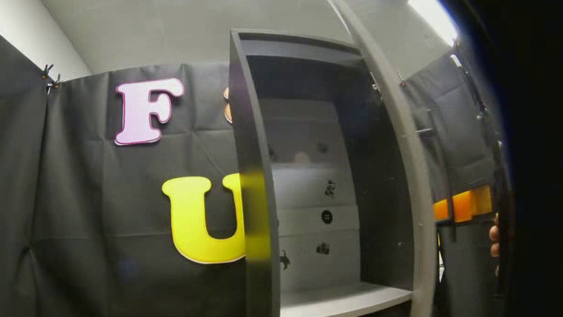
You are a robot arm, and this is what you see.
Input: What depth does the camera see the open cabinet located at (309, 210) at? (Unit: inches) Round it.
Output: It's roughly 33 inches from the lens.
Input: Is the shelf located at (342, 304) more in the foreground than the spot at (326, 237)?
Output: yes
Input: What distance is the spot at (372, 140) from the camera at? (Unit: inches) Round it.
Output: It's roughly 33 inches from the lens.
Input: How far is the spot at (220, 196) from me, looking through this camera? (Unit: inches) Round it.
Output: Roughly 36 inches from the viewpoint.
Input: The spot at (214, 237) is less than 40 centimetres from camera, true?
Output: no
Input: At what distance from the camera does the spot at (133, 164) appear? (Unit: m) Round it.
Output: Maybe 0.91 metres.
